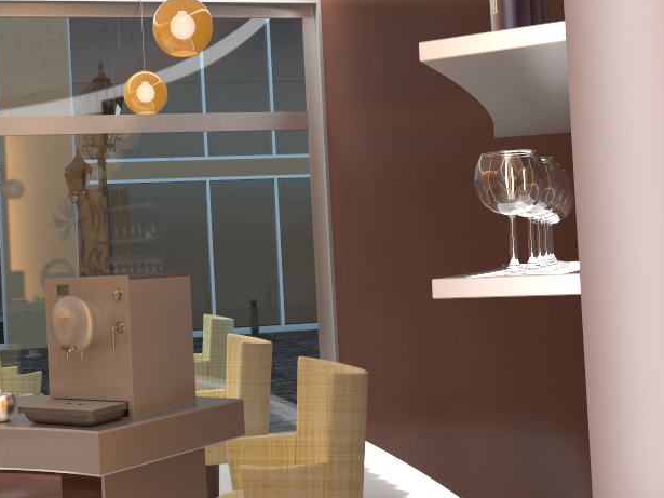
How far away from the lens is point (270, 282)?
24.9 feet

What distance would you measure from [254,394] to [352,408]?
1694 millimetres

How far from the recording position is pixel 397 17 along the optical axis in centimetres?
602

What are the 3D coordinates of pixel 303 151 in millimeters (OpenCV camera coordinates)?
(-228, -781, 7699)

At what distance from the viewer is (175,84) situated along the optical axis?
7.41 meters

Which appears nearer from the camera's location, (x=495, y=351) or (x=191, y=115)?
(x=495, y=351)

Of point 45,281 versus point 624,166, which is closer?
point 624,166

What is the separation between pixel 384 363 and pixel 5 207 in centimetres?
303

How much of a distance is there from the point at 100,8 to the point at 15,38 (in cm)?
69

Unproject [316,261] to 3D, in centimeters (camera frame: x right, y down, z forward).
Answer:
(-12, 10, 770)

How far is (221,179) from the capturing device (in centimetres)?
750

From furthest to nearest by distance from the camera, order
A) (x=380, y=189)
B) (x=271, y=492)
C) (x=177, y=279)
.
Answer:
(x=380, y=189) → (x=271, y=492) → (x=177, y=279)

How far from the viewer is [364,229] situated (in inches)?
272

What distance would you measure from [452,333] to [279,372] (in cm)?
255

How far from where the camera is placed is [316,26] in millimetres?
7700

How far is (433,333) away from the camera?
5675 mm

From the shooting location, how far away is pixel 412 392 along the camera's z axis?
610 cm

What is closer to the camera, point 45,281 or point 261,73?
point 45,281

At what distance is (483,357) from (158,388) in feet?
9.27

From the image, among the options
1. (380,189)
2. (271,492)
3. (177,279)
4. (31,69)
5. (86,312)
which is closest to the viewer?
(86,312)

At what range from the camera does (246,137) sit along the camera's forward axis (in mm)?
7564

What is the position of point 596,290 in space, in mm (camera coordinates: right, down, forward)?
(432, 67, 1615)

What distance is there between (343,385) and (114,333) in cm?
160
